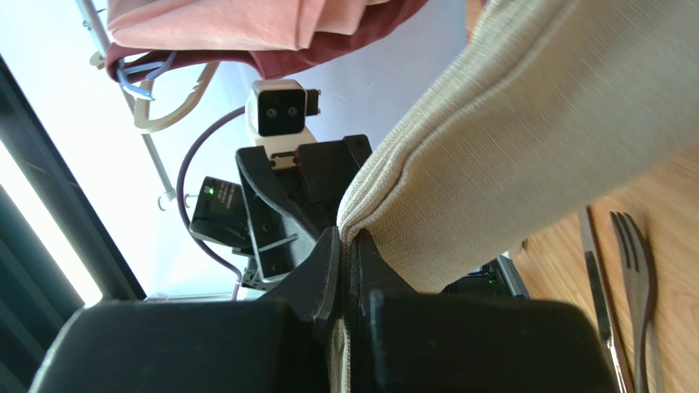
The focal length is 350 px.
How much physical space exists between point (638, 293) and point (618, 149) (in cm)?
13.0

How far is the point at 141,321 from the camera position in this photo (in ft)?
0.109

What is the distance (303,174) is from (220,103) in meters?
0.487

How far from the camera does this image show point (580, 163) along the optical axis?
0.122 meters

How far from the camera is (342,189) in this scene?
28.3cm

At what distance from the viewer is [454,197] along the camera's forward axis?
5.00 inches

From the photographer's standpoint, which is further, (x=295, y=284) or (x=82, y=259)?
(x=82, y=259)

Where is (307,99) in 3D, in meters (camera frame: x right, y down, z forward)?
(-0.032, -0.081, 0.299)

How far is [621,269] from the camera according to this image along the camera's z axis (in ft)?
0.724

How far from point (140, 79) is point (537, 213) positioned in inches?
16.24

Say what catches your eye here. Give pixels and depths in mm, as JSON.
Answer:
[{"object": "cloth", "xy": [526, 155], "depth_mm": 121}]

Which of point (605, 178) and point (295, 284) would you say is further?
point (605, 178)

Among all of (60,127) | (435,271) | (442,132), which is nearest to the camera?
(442,132)

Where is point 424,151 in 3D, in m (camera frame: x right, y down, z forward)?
(0.027, -0.015, 0.119)

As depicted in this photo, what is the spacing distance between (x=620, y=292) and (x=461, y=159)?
0.616 ft

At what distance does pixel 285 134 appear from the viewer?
302 mm

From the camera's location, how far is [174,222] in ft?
2.786

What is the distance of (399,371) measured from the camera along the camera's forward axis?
30 mm
